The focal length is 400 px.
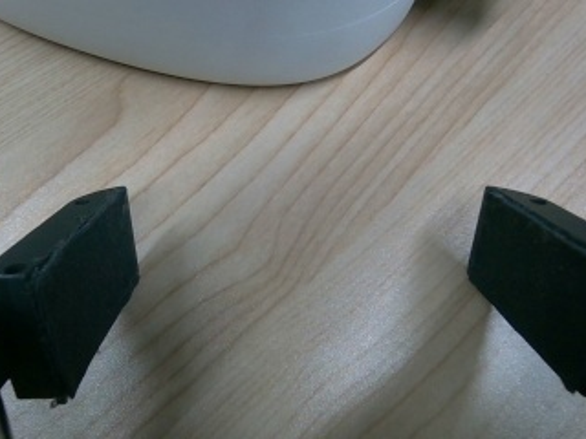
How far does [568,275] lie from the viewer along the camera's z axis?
6.9 centimetres

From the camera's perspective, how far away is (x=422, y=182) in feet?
0.370

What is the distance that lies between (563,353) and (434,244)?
0.040 m

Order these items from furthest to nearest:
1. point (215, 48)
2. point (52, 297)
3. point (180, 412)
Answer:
point (215, 48), point (180, 412), point (52, 297)

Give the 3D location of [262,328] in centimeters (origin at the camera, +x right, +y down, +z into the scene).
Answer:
(-0.7, 2.6, 9.4)

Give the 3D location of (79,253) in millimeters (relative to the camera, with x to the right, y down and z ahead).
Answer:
(-38, 6, 69)

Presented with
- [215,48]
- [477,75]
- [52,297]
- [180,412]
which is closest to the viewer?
[52,297]

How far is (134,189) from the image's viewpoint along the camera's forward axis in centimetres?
10.7

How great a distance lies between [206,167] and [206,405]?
0.061 m

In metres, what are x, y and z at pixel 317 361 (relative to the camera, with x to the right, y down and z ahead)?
(0.006, 0.033, 0.092)

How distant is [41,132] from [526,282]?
13.0 cm

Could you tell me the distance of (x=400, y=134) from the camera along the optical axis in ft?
0.389

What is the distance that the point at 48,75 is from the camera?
0.122 m

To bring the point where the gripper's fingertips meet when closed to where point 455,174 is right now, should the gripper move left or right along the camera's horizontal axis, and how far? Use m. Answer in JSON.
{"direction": "right", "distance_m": 0.041}

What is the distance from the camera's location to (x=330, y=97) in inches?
4.84

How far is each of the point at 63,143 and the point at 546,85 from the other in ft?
0.491

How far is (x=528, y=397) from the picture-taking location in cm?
9.1

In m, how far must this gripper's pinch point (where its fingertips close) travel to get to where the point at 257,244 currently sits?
0.017

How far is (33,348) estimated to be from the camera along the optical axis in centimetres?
6.0

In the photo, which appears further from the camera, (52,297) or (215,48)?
(215,48)

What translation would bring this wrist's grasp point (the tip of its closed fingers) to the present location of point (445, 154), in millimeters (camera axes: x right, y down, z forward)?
(39, -21, 5)

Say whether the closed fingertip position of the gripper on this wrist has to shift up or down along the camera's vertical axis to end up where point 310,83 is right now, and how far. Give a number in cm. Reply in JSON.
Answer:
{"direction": "up", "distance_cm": 4.5}

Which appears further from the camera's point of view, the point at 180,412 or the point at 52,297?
the point at 180,412

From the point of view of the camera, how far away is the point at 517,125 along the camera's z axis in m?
0.122

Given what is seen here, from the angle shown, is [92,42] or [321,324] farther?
[92,42]

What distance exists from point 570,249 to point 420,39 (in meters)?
0.093

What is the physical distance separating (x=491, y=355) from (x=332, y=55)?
0.292 feet
